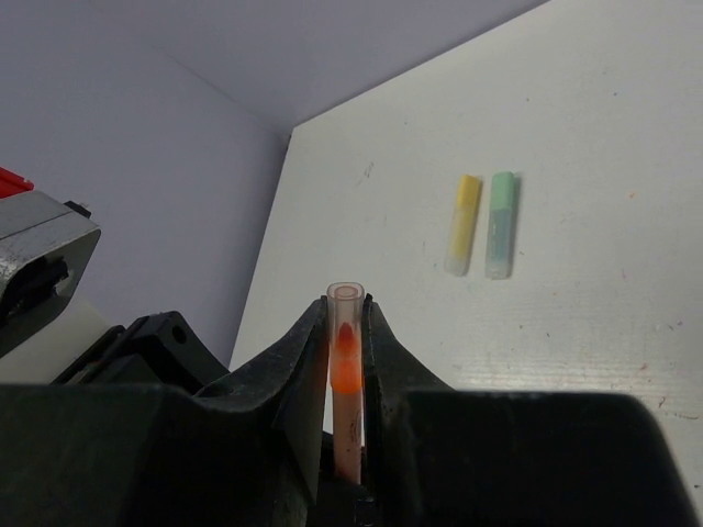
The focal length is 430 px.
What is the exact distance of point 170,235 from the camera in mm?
728

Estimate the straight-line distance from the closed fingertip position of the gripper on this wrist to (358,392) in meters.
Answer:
0.029

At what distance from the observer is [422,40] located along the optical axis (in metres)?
0.628

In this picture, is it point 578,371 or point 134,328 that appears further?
point 578,371

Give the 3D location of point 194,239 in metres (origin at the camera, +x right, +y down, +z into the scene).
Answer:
(-0.291, -0.037, 0.759)

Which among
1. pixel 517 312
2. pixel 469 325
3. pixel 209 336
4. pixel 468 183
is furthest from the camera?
pixel 209 336

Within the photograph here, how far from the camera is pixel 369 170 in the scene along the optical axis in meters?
0.657

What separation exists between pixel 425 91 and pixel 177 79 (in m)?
0.458

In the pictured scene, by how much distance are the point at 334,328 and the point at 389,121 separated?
573mm

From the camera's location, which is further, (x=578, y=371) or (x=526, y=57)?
(x=526, y=57)

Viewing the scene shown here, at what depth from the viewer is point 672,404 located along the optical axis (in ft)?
1.016

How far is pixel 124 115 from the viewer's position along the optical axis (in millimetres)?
699

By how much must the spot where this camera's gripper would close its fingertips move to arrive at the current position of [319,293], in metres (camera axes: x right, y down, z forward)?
(-0.055, 0.029, 0.484)

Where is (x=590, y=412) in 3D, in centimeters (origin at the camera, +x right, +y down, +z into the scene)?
(1.8, 1.2, 3.3)

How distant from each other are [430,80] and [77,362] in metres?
0.602

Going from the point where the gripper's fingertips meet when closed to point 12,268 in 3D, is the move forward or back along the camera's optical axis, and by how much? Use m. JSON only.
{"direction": "back", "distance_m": 0.037}

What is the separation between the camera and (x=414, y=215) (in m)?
0.556

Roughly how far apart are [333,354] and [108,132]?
700 mm

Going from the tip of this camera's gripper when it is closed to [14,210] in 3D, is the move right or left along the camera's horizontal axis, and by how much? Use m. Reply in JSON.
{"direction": "left", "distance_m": 0.096}

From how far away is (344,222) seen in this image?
2.144 feet

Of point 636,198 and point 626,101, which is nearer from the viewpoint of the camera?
point 636,198

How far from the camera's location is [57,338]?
15.4 centimetres

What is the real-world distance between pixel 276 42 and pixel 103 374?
67.0 cm

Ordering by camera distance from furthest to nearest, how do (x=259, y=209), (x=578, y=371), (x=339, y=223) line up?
(x=259, y=209)
(x=339, y=223)
(x=578, y=371)

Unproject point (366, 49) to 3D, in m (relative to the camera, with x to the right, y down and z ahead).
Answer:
(0.009, -0.327, 0.665)

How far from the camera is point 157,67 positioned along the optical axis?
0.751 m

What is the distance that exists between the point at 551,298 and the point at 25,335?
1.266ft
